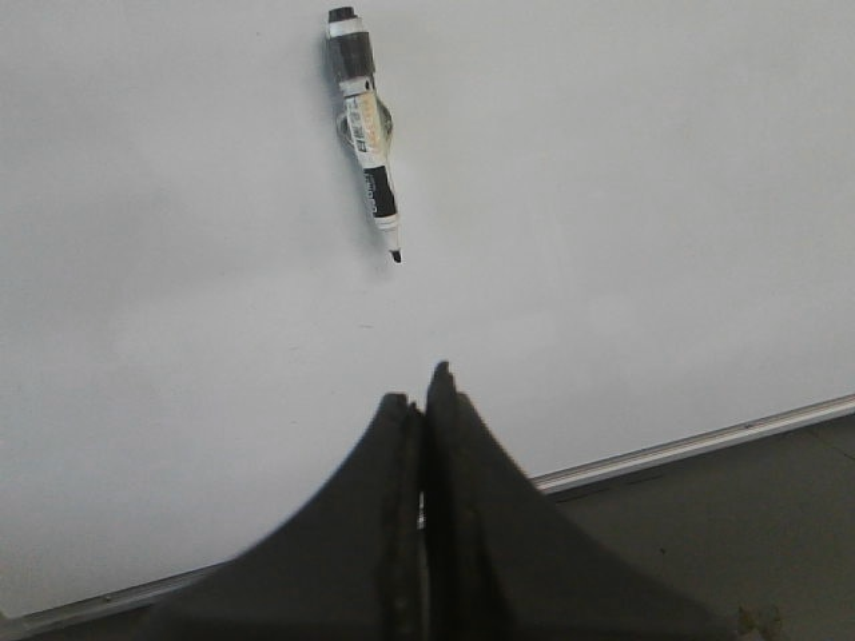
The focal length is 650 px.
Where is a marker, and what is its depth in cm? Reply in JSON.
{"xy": [349, 43], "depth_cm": 33.3}
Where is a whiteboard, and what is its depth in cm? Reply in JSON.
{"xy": [624, 174], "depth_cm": 41.4}
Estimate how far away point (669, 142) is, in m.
0.410
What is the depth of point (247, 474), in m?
0.453
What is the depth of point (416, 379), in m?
0.448
